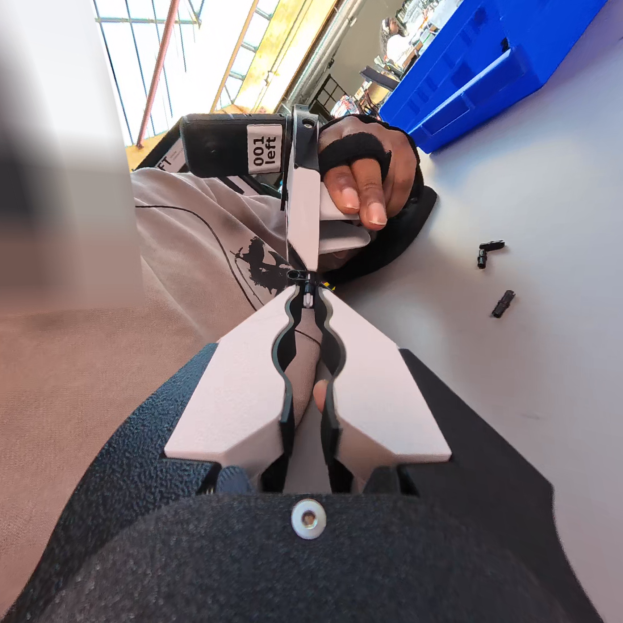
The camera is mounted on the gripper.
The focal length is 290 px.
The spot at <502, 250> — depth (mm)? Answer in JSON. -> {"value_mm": 194}
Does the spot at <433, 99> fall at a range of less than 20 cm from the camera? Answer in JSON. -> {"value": false}
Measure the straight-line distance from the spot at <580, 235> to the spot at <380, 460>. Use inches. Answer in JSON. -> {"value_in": 6.7}
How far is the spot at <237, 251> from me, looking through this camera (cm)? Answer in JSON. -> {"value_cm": 34.9}
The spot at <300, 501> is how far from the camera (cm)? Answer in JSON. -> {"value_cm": 5.1}
